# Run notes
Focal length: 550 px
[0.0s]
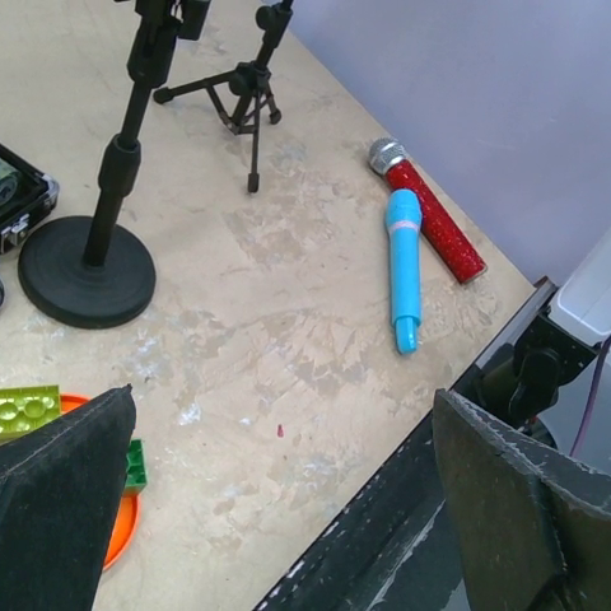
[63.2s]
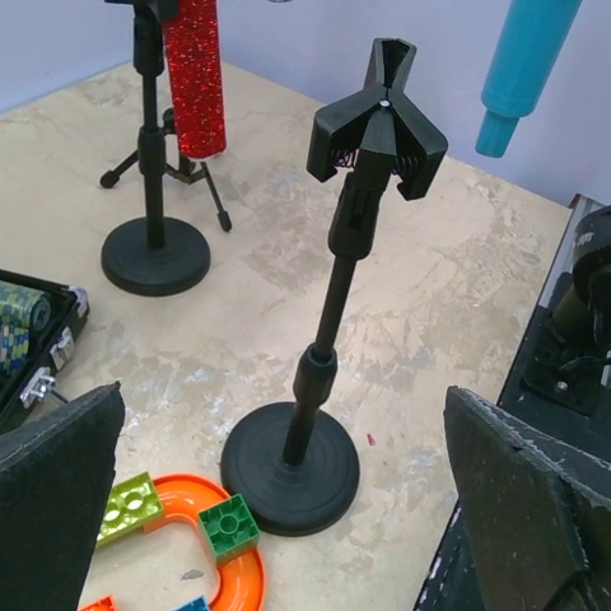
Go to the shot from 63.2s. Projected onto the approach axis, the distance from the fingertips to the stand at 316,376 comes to 4 inches.
